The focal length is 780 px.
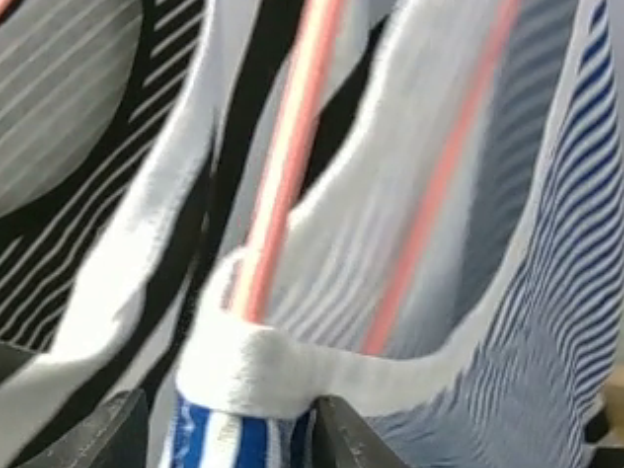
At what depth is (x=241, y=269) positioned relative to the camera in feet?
0.423

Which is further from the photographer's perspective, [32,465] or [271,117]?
[271,117]

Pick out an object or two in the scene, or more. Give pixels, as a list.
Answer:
- pink hanger wire (305, 125)

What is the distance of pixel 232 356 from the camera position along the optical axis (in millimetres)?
120

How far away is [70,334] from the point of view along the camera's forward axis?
152 millimetres

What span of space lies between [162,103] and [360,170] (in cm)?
25.3

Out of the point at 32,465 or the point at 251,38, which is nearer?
the point at 32,465

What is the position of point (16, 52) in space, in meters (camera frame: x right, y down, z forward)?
(-0.119, -0.073, 0.313)

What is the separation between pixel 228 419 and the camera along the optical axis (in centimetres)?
11.9

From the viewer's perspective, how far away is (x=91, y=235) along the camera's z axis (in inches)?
14.14

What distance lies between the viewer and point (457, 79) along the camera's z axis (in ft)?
0.507

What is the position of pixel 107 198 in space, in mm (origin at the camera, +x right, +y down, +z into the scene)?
(-97, -16, 364)

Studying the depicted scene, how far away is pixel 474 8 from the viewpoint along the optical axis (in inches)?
6.10

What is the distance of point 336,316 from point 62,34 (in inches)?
9.34

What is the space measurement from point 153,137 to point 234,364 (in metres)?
0.274

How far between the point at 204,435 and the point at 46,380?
0.044 m

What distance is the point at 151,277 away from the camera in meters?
0.166
